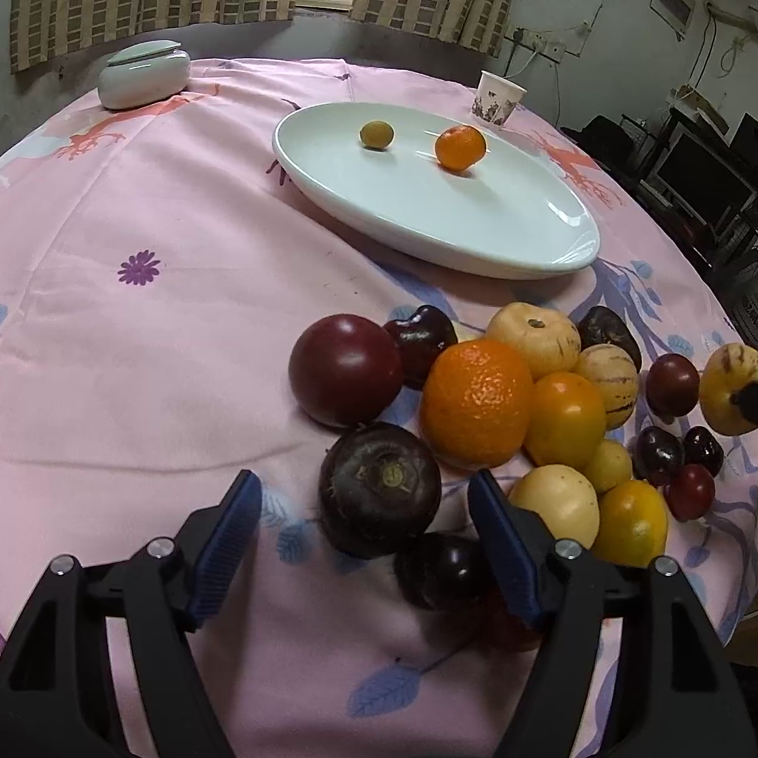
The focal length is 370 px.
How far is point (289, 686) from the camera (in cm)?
8.2
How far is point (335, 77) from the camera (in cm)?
43.5
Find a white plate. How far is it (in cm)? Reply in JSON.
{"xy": [507, 217], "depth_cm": 25.2}
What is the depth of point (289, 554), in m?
0.110
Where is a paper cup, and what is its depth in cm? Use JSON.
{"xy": [498, 96], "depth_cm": 38.1}
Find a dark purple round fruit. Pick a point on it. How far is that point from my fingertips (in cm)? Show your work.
Where the fingertips would meet: pixel (361, 476), depth ~ 13.1 cm
Dark purple round fruit: pixel (381, 488), depth ~ 10.7 cm
Forward = object depth - fingertip depth = 10.7 - 13.1 = -2.4 cm
Right of the fingertips ~ 0.6 cm
Down from the fingertips ~ -0.3 cm
Total distance = sqrt(forward**2 + right**2 + down**2) = sqrt((-2.4)**2 + 0.6**2 + (-0.3)**2) = 2.5 cm
